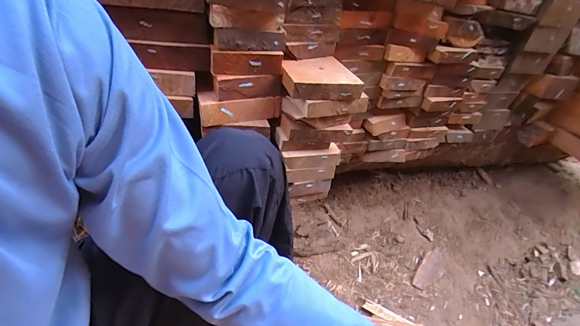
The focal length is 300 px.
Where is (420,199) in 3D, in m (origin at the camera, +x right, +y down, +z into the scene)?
(0.457, 0.127, 1.063)

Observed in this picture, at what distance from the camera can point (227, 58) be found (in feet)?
1.636

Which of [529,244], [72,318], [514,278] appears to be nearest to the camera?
[72,318]

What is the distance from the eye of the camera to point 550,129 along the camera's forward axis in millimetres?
1029

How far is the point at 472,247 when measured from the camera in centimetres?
98.5

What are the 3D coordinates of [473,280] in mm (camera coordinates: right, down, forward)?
(539, 346, 894)

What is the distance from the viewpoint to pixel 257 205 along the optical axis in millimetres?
350

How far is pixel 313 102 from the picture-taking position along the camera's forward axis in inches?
20.33

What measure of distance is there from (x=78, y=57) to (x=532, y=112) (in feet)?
4.097

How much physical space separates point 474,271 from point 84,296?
0.996 metres

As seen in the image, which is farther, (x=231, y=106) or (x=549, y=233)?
(x=549, y=233)

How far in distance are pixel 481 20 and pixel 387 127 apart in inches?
12.25

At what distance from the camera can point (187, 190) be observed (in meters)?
0.272

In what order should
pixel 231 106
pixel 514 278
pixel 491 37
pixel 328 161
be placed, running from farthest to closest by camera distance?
1. pixel 514 278
2. pixel 491 37
3. pixel 328 161
4. pixel 231 106

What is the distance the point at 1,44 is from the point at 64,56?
0.029 m

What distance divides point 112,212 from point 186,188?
0.196 feet

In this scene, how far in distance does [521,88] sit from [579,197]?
2.005ft

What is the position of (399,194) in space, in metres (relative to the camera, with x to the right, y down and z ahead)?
(0.380, 0.110, 1.055)

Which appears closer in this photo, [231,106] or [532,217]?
[231,106]

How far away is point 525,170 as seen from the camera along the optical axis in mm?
1216

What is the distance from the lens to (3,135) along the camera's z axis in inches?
7.01

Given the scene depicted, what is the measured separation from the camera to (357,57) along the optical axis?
65.2 cm

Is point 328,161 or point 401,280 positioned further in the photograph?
point 401,280
